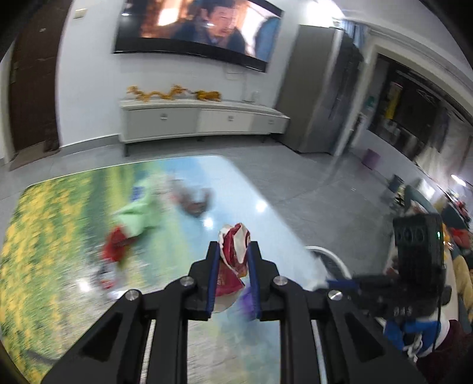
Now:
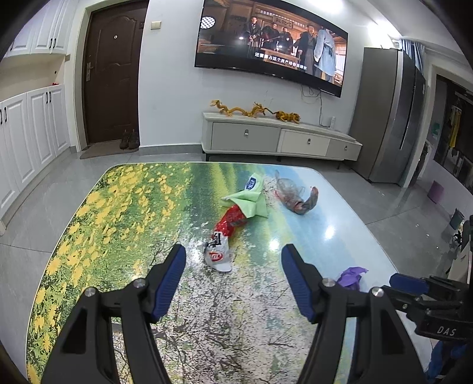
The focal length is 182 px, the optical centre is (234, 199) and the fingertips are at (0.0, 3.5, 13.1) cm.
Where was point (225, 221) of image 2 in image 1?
[111, 243]
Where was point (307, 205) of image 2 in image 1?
[202, 207]
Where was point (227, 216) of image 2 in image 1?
[113, 236]
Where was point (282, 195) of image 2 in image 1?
[178, 196]
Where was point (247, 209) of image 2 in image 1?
[134, 224]
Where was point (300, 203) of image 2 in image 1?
[195, 204]
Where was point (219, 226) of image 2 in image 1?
[106, 249]
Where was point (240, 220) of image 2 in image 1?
[126, 239]
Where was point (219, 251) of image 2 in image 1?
[110, 277]
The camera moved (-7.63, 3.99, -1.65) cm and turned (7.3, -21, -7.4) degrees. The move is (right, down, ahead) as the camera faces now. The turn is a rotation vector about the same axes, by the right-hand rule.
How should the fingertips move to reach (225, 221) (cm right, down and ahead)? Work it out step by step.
Same point in image 1: (111, 243)
Lens distortion: too large to triangulate
Estimated depth ≈ 24.0 cm
Right of the camera = (x - centre x) * depth / focal length = (225 - 234) * 24.0 / 182 = -1.2 cm
Down from the camera = (y - centre y) * depth / focal length = (221 - 199) * 24.0 / 182 = 2.9 cm
From the fingertips = (right, down, depth) - fingertips = (-1.2, 2.9, 24.0) - (0.0, 3.5, 13.1) = (-1.2, -0.6, 10.9) cm
Would the fingertips close on that exact spot? no
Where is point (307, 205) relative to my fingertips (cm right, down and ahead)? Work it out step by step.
Same point in image 1: (202, 207)
Lens distortion: too large to triangulate
Estimated depth ≈ 30.1 cm
Right of the camera ≈ 12.8 cm
Down from the camera ≈ 1.2 cm
From the fingertips = (right, down, depth) - fingertips = (12.8, 1.2, 30.1) - (0.0, 3.5, 13.1) = (12.8, -2.3, 17.0) cm
Would the fingertips close on that exact spot? no
